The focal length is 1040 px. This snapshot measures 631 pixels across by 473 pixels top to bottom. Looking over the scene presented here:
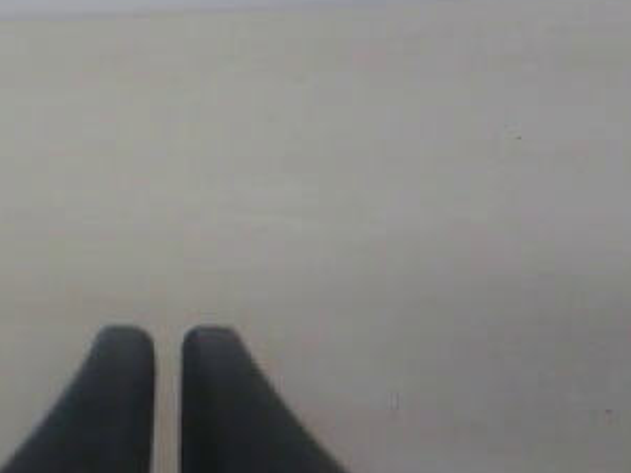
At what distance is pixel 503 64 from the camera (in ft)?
1.956

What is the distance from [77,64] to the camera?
0.603m

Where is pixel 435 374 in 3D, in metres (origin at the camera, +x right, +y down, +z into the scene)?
(0.043, 0.050, 0.393)

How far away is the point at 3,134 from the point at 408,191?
21.6 cm

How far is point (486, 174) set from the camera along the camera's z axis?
50.4cm

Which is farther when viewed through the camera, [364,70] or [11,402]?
[364,70]

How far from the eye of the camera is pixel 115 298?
1.399 ft

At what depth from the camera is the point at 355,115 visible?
0.550 m

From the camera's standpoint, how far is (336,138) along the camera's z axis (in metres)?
0.532

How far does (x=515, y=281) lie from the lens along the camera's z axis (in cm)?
43.8

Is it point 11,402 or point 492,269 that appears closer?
point 11,402

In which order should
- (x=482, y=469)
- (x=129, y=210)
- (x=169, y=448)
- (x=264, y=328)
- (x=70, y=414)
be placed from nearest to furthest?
1. (x=70, y=414)
2. (x=169, y=448)
3. (x=482, y=469)
4. (x=264, y=328)
5. (x=129, y=210)

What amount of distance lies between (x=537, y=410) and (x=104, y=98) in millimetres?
302

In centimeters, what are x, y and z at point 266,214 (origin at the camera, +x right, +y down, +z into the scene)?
(-2.2, -1.0, 47.6)

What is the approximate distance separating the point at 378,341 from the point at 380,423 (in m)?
0.042

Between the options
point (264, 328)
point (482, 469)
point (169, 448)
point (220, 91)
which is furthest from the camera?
point (220, 91)

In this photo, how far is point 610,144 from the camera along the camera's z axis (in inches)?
20.68

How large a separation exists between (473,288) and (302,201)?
93 mm

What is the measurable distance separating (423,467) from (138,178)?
214 millimetres

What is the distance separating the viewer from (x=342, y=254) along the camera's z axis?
0.451 metres

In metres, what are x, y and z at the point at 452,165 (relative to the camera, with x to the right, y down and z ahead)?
(0.065, -0.034, 0.510)

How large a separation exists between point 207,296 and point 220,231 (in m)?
0.047
